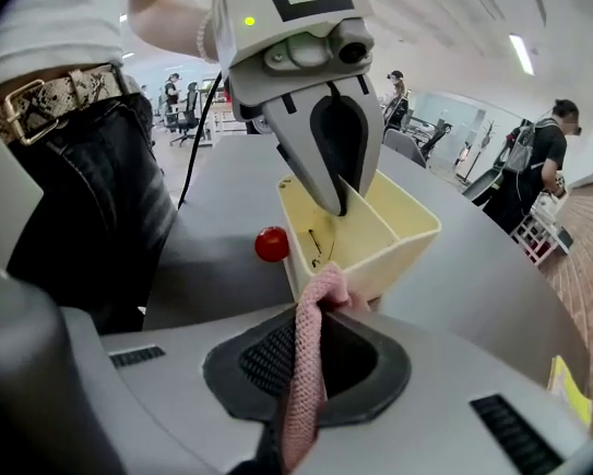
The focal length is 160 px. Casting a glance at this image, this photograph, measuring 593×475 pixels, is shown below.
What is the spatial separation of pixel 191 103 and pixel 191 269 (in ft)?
13.15

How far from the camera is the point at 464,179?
109.34 inches

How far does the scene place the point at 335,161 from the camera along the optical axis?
12.5 cm

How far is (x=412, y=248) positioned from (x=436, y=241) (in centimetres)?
22.2

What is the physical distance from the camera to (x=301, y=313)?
0.09 metres

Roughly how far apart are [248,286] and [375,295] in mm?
128

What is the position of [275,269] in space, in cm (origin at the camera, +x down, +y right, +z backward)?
(3.6, -2.4, -18.7)

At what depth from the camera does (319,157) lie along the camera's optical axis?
100 mm

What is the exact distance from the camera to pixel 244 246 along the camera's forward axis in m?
0.21

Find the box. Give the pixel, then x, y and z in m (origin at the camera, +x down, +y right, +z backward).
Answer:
(387, 229), at (-0.004, 0.054, -0.089)

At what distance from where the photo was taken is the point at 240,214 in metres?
0.25

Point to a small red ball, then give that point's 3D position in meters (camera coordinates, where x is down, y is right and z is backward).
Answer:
(272, 245), at (0.007, -0.023, -0.156)

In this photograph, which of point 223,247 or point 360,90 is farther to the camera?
point 223,247

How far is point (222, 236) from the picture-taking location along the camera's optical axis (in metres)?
0.21

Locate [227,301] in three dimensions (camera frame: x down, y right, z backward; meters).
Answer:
(0.065, -0.069, -0.157)

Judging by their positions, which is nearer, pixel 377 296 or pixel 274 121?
pixel 274 121

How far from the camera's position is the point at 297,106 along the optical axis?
0.08 m

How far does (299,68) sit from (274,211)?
0.658ft

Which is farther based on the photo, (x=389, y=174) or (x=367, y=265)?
(x=389, y=174)

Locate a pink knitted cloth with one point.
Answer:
[300,390]
